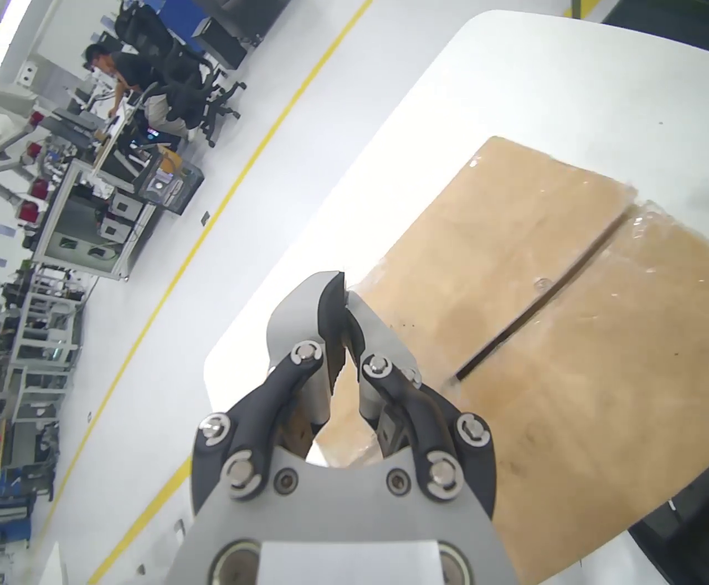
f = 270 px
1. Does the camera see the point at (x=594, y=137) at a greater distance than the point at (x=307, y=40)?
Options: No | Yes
No
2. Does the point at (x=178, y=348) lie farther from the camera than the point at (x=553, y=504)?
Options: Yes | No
Yes
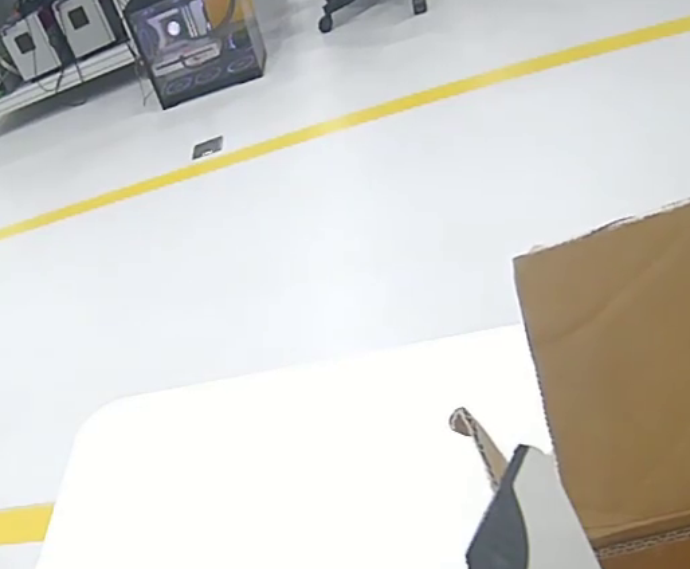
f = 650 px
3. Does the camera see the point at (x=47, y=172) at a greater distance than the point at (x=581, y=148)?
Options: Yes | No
Yes
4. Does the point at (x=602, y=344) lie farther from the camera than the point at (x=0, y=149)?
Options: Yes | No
No
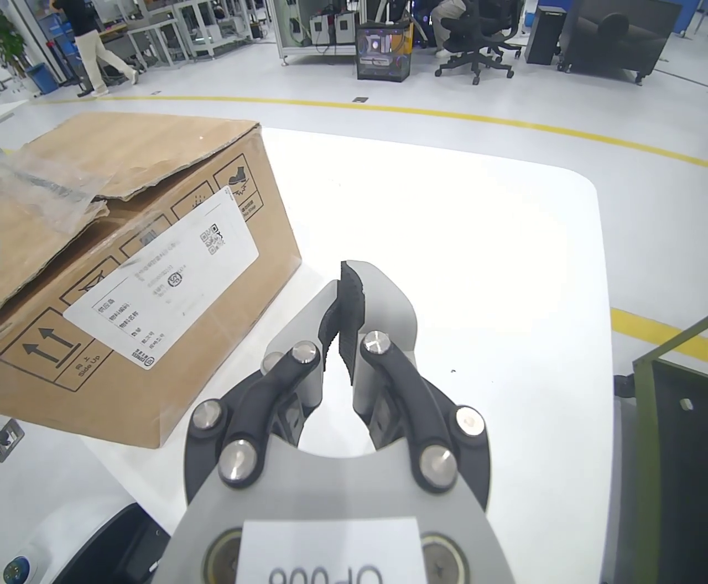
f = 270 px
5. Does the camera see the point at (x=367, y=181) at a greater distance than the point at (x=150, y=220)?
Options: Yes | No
Yes
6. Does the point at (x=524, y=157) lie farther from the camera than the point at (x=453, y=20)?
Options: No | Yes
No
